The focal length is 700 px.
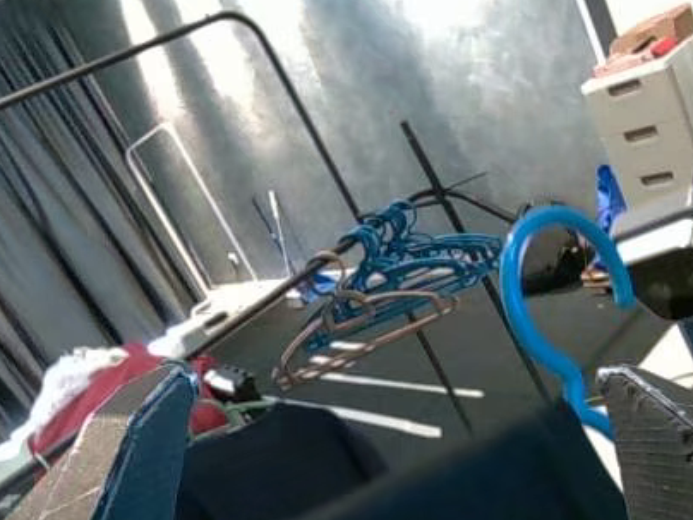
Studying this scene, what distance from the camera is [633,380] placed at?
101mm

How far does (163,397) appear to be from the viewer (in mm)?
91

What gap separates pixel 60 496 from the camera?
75 mm

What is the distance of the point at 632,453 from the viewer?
10.0 cm

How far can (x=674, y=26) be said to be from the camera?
4.933ft

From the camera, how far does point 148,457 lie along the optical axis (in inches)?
3.28
